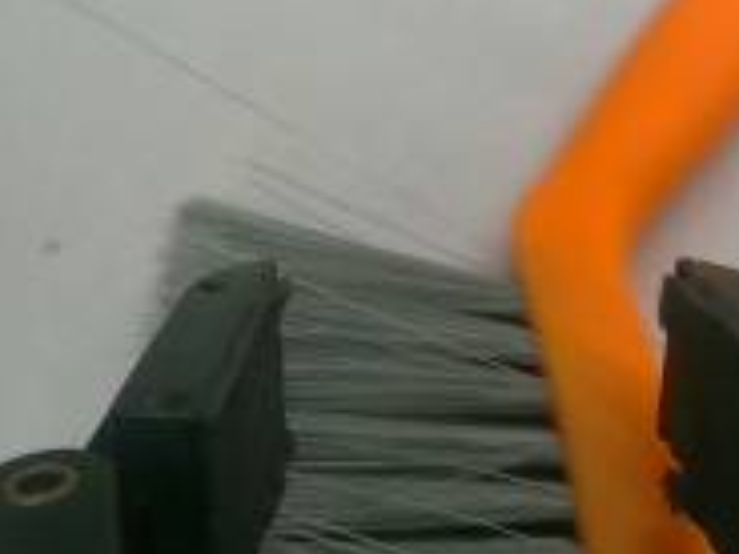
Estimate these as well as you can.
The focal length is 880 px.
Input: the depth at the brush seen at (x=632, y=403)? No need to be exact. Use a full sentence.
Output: From where the picture was taken, the brush seen at (x=632, y=403) is about 118 mm away.
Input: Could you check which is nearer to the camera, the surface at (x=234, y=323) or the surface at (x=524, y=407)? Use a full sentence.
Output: For the surface at (x=234, y=323) versus the surface at (x=524, y=407), closer to the camera is the surface at (x=234, y=323).
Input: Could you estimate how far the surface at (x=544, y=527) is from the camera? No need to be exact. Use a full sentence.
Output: The camera depth at the surface at (x=544, y=527) is 116 mm.
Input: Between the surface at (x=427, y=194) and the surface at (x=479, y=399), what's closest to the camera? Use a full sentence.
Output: Of the surface at (x=427, y=194) and the surface at (x=479, y=399), the lower depth value goes to the surface at (x=479, y=399).
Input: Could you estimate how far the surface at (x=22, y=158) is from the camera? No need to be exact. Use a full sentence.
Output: The surface at (x=22, y=158) is at a depth of 185 mm.
